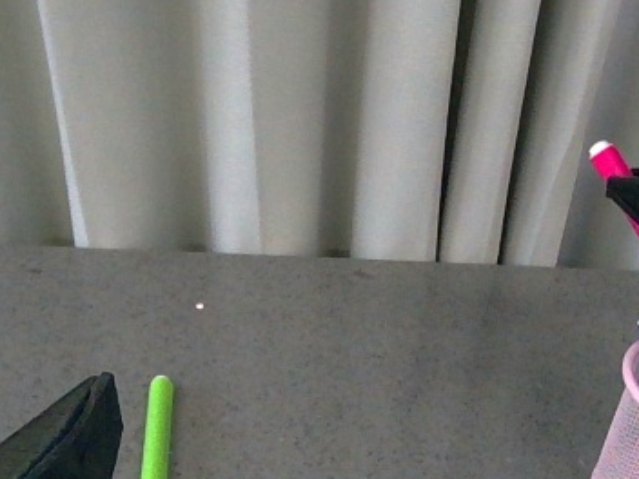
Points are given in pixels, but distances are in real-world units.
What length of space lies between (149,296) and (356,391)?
200 mm

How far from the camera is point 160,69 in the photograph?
1.983ft

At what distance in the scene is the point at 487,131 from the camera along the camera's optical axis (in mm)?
596

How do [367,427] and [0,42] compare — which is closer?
[367,427]

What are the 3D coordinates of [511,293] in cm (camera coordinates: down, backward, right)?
(4.7, -62.8, 16.8)

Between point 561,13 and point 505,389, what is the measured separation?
28.8 centimetres

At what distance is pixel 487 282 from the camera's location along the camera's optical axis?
2.106 ft

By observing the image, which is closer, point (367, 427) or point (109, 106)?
point (367, 427)

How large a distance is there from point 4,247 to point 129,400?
252mm

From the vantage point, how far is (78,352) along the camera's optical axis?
536mm

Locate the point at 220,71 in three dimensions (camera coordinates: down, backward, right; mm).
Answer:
(-134, -582, -78)

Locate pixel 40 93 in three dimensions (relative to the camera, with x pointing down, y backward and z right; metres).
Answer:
(-0.122, -0.614, -0.233)

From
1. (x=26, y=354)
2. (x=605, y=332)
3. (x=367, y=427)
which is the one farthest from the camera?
(x=605, y=332)

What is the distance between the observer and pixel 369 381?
0.518 meters

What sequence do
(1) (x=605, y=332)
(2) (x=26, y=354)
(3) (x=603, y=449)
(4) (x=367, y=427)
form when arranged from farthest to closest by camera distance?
1. (1) (x=605, y=332)
2. (2) (x=26, y=354)
3. (4) (x=367, y=427)
4. (3) (x=603, y=449)

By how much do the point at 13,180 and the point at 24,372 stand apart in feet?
0.710

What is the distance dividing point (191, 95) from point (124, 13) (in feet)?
0.290

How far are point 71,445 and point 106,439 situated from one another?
0.042 feet

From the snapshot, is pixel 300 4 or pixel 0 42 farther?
pixel 0 42

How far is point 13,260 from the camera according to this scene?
0.644m

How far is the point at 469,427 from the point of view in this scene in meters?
0.482

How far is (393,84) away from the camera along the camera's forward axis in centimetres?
57.7

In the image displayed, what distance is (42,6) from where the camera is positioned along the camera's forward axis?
531 millimetres
